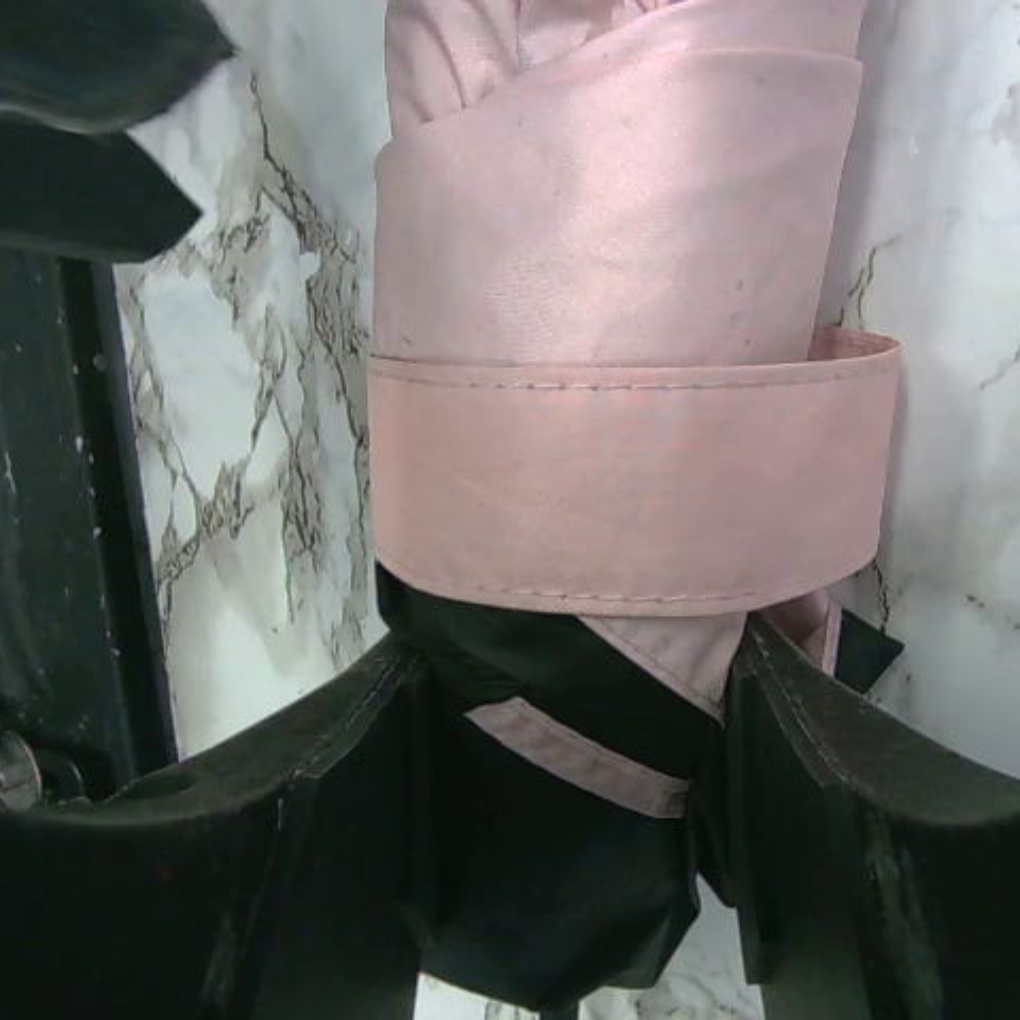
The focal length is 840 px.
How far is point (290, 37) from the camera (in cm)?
17.9
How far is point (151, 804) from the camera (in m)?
0.065
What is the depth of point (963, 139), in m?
0.122
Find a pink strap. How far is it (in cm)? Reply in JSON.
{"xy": [632, 479], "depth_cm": 9.7}
